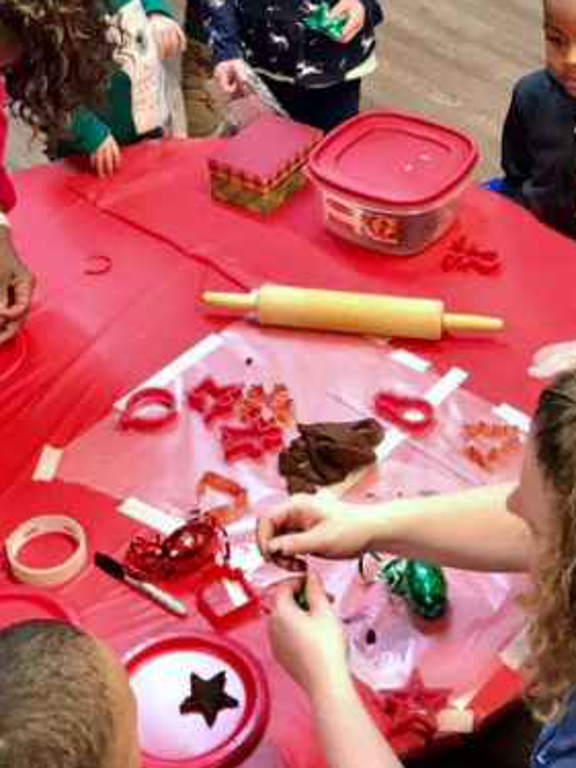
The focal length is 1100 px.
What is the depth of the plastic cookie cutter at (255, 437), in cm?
150.6
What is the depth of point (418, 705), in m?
1.220
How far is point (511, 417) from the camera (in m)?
1.535
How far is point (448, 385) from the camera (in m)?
1.579
